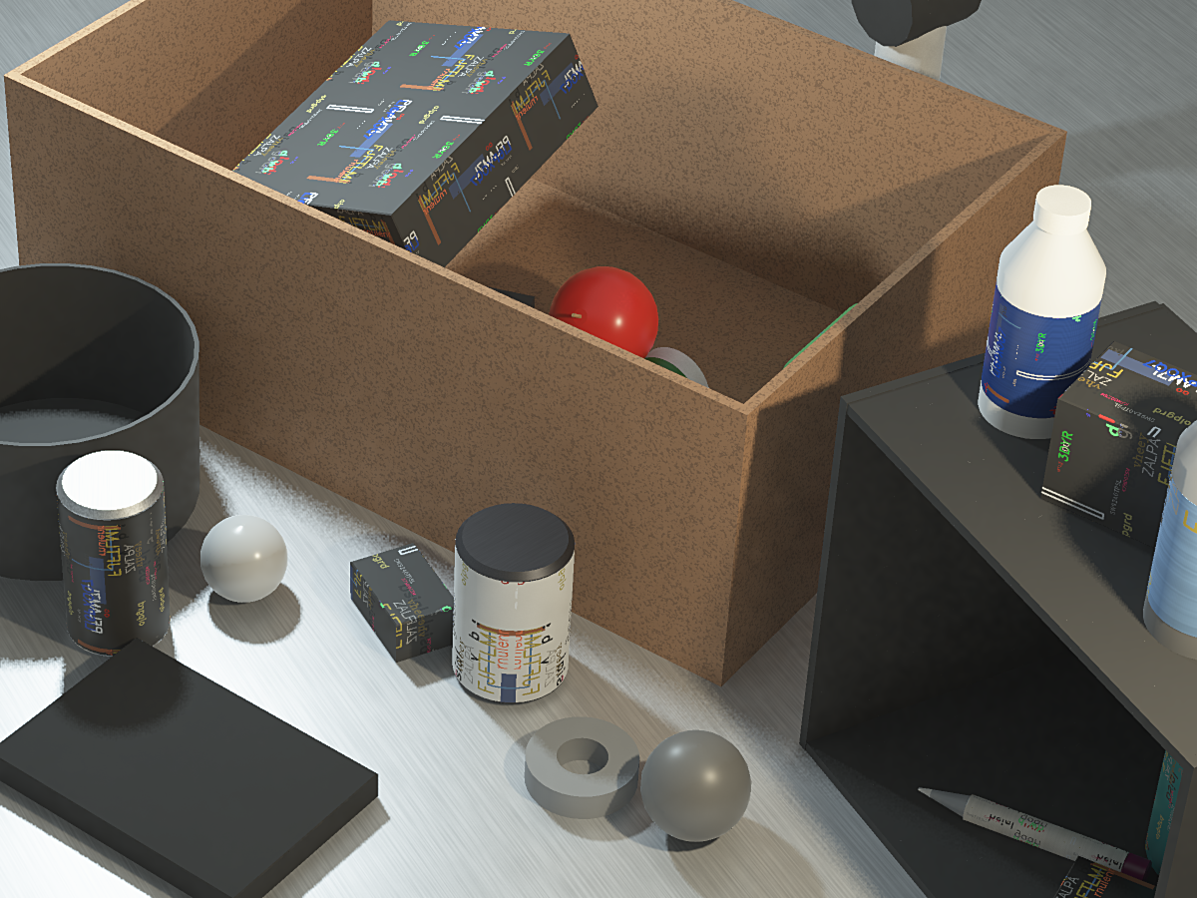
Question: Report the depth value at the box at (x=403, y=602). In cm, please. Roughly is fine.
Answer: Roughly 202 cm.

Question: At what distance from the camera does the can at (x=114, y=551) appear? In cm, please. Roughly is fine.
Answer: Roughly 195 cm.

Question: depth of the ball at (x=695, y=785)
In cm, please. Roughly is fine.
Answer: 187 cm or so.

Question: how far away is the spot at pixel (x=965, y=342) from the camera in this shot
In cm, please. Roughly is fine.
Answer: Roughly 214 cm.

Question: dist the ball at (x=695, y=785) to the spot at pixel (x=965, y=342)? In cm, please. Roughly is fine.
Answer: Roughly 43 cm in a straight line.

